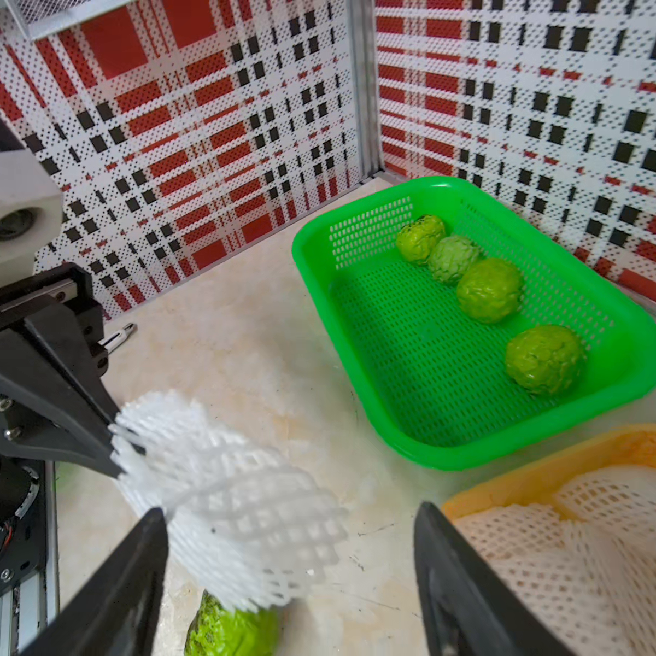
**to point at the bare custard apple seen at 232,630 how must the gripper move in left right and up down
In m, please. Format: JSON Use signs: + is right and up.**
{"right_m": -0.040, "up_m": -0.235}

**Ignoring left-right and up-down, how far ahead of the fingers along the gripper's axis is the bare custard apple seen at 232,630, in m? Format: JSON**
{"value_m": 0.091}

